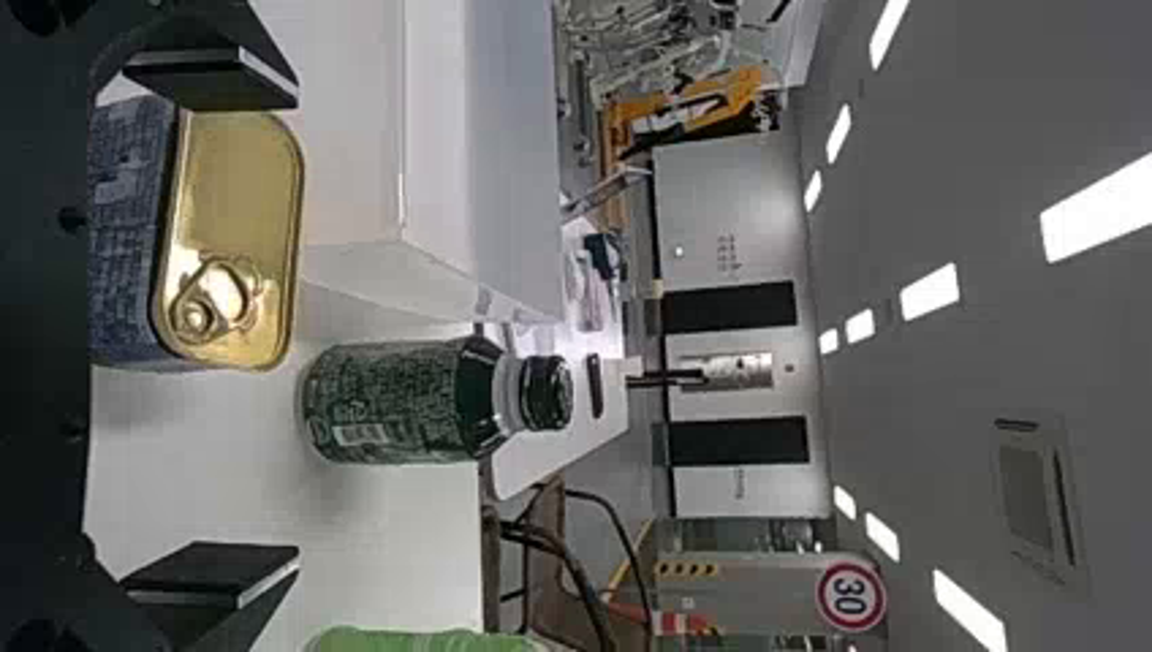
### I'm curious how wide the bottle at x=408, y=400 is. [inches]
2.3

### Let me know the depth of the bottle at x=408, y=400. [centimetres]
28.1

